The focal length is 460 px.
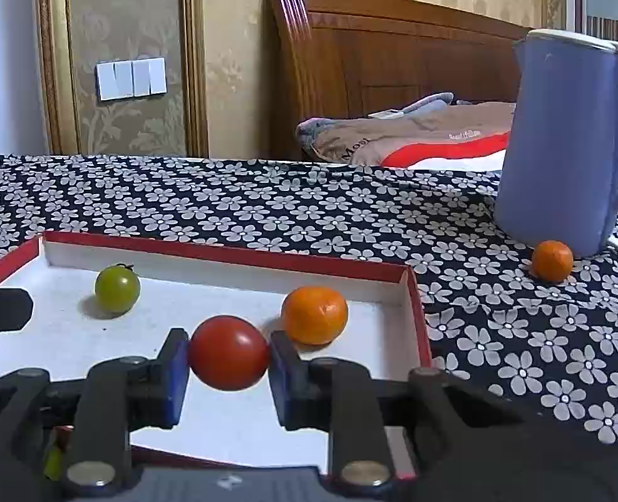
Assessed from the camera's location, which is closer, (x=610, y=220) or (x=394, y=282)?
(x=394, y=282)

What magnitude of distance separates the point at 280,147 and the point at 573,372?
1159mm

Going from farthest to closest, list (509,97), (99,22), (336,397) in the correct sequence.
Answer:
(509,97) > (99,22) > (336,397)

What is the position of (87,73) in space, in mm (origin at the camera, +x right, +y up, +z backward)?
(-504, 414, -939)

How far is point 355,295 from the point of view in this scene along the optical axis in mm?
359

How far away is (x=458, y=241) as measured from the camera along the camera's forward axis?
1.574 ft

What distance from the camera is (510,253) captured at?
0.457m

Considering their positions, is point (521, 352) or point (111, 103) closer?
point (521, 352)

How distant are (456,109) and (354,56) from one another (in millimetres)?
416

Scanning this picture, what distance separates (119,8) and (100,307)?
90.0 cm

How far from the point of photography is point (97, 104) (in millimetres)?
985

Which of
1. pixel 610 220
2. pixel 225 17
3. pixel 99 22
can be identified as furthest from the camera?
pixel 225 17

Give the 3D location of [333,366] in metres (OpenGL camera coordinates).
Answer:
(0.006, -0.025, -0.101)

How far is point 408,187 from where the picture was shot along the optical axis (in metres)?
0.603

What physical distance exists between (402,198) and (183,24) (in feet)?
2.629

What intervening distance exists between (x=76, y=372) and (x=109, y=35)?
942 mm

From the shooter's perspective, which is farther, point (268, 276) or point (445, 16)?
point (445, 16)

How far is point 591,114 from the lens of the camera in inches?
16.03

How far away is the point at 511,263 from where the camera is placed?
43.4cm

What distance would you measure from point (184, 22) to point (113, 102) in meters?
0.274

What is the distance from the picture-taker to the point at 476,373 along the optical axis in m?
0.294

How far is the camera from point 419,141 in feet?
3.827

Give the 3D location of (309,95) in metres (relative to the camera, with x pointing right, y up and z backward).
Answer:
(0.008, 0.431, -1.254)
